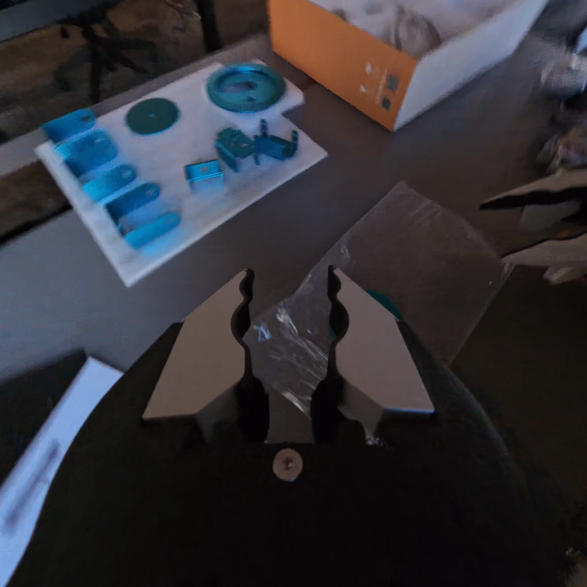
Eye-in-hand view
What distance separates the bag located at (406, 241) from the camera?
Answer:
30.2 centimetres.
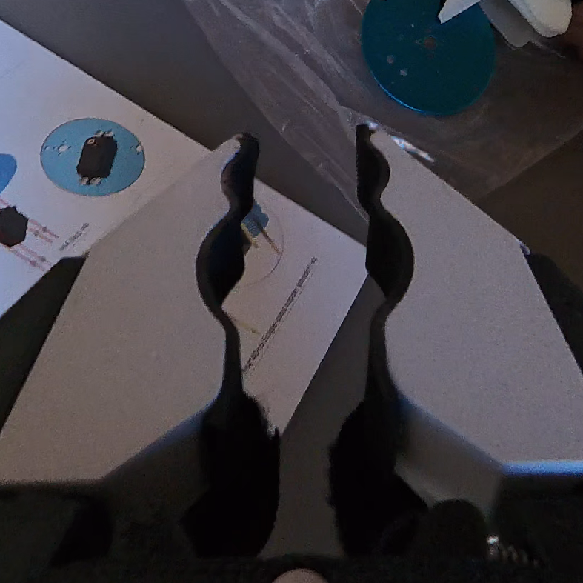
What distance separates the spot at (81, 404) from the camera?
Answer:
7.5 centimetres.
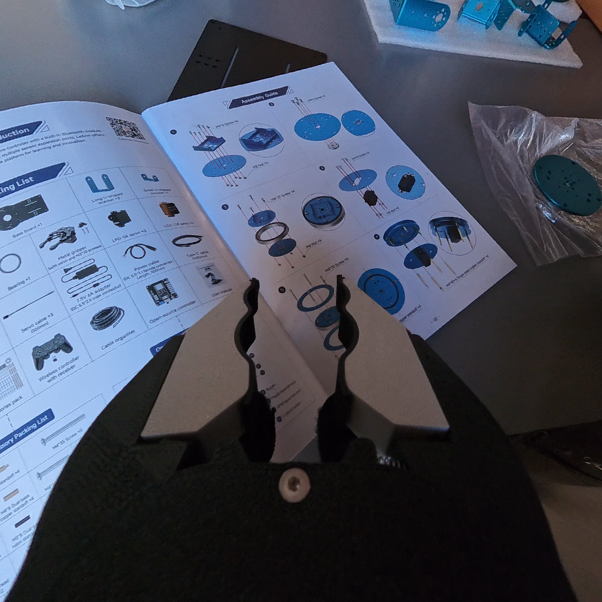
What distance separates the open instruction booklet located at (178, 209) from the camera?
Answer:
18.6 centimetres.
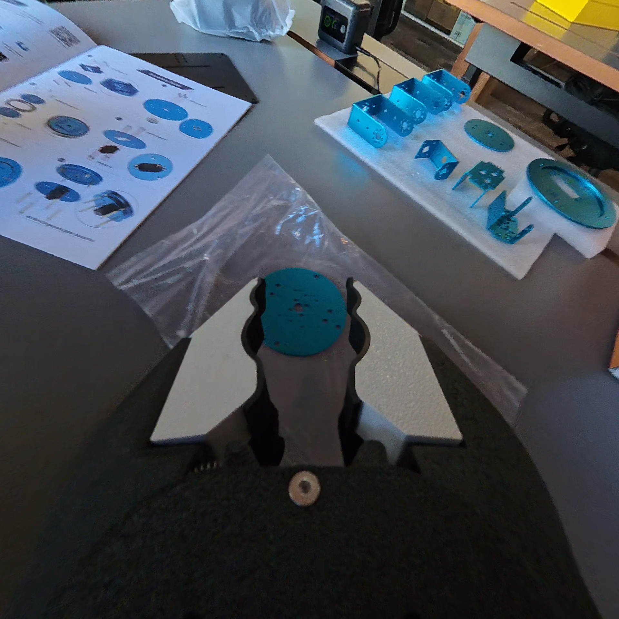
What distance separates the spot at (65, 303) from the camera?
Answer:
18.4 centimetres.
